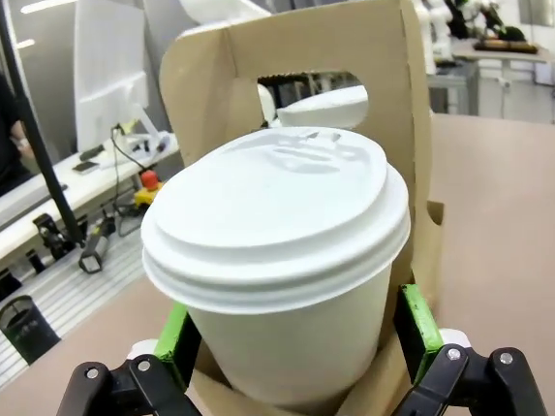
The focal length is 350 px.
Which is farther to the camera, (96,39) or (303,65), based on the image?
(96,39)

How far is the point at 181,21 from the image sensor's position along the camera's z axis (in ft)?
9.782

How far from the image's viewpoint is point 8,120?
1.033 meters

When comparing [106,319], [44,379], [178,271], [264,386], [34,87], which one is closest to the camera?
[178,271]

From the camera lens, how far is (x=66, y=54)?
2.208 metres

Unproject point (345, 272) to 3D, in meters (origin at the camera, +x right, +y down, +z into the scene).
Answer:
(0.015, 0.014, 0.078)

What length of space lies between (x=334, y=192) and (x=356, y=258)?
0.065 ft

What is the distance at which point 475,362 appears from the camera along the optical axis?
8.7 cm

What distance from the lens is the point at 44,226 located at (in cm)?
68.3

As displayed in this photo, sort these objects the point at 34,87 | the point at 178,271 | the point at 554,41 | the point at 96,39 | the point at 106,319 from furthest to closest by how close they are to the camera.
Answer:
the point at 554,41 → the point at 34,87 → the point at 96,39 → the point at 106,319 → the point at 178,271

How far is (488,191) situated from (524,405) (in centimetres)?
39.4

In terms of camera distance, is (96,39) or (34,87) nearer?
(96,39)

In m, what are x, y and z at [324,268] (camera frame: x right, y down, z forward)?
(0.010, 0.013, 0.075)

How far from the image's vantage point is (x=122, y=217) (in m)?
0.847

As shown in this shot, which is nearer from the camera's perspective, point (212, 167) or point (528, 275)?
point (212, 167)

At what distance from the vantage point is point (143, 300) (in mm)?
342

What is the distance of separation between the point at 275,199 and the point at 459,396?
8.1 cm

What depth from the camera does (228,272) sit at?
0.077 metres

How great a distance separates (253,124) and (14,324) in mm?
513

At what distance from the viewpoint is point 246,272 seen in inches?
2.99

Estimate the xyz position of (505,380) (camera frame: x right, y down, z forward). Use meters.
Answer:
(0.062, 0.047, 0.073)

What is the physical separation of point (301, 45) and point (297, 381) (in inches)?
5.02

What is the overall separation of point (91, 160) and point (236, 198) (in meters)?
1.153
